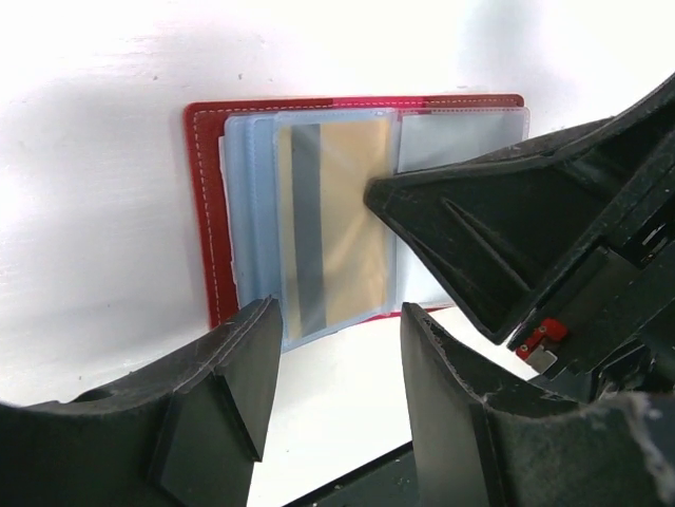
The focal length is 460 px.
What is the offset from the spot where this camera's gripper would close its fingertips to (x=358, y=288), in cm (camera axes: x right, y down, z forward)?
(0.9, -0.2, 6.6)

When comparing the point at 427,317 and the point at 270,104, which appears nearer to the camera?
the point at 427,317

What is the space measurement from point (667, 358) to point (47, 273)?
0.197m

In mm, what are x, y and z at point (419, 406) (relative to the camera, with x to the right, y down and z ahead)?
(18, 34, 101)

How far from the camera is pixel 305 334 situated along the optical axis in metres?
0.206

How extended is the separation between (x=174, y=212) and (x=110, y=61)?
0.051 m

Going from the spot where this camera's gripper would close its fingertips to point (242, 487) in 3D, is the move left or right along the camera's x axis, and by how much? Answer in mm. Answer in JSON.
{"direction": "left", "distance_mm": 22}

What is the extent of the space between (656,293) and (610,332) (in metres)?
0.018

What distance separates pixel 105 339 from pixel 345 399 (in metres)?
0.122

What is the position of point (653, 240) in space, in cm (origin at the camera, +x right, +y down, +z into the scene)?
(8.9, -0.4, 12.4)

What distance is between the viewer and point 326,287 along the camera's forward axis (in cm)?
20.5

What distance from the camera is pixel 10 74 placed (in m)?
0.131

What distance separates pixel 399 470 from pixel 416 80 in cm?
22.3

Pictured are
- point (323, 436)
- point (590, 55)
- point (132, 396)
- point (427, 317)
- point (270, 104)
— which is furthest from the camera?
point (590, 55)

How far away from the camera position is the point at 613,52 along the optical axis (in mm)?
269

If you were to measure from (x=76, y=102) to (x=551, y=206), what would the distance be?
150 millimetres

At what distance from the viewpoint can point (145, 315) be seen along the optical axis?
0.170 metres

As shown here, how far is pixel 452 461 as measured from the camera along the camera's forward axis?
66 millimetres

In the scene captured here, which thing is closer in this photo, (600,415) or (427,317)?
(600,415)

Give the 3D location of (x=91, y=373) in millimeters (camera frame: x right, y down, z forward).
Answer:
(-88, 43, 166)

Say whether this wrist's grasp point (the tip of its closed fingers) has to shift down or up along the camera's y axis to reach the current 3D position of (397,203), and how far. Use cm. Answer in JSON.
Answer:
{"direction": "up", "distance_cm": 3.8}

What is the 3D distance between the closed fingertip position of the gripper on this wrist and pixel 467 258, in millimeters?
53

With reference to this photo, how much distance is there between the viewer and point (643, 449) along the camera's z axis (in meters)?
0.030

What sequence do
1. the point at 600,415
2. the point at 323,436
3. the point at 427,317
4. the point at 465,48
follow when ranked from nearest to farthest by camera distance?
the point at 600,415 → the point at 427,317 → the point at 465,48 → the point at 323,436

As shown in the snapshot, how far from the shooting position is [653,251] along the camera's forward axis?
12.4cm

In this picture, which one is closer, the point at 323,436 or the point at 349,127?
the point at 349,127

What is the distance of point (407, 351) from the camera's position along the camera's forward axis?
0.125 meters
